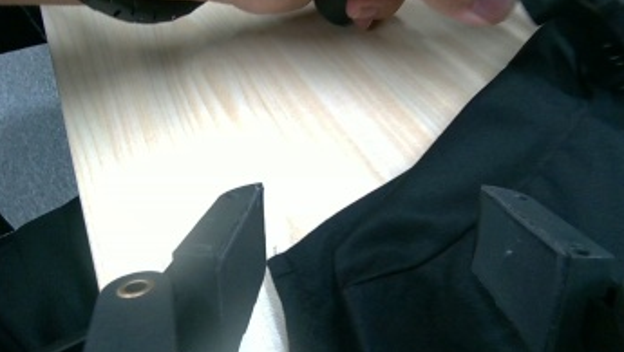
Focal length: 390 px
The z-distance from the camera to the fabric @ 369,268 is 12.3 centimeters.
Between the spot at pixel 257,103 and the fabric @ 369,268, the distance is 9.4 centimeters.
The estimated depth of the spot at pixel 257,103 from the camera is 18.0 centimeters.
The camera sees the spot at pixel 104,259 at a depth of 14.1 centimeters.
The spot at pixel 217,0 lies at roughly 18.4 centimeters from the camera.
